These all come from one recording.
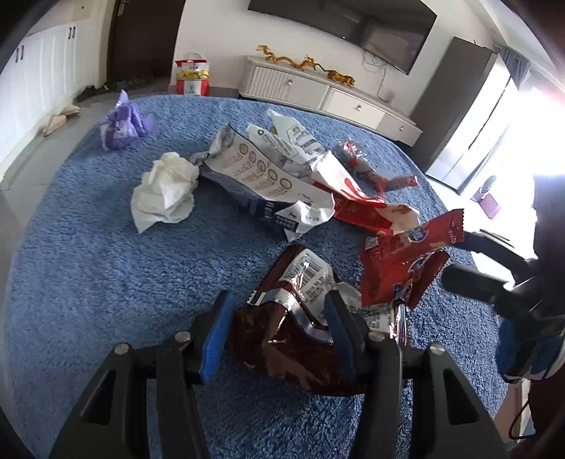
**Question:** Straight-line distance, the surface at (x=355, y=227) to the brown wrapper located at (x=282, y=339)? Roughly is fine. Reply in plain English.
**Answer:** Approximately 144 millimetres.

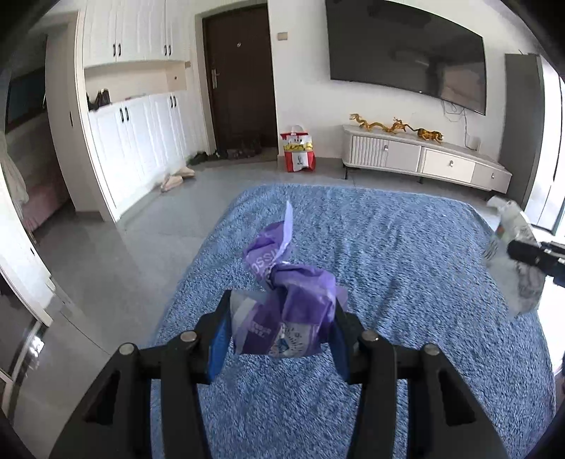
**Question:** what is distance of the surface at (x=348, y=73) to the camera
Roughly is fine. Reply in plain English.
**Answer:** Around 1293 millimetres.

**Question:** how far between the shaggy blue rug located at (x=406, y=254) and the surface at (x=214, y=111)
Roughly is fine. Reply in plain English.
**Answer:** About 2812 millimetres apart.

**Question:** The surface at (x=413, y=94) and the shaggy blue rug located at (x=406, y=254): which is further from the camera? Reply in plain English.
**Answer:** the surface at (x=413, y=94)

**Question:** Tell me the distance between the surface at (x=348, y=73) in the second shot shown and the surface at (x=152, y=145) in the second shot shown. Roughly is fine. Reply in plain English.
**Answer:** They're about 1868 millimetres apart.

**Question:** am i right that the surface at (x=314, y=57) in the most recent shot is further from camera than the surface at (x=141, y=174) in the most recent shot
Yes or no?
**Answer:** no

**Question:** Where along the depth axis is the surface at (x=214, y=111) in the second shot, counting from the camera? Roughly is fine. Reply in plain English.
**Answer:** It's roughly 2339 millimetres from the lens.

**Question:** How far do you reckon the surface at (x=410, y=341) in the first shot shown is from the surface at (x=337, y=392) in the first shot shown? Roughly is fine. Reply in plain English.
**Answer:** approx 105 millimetres

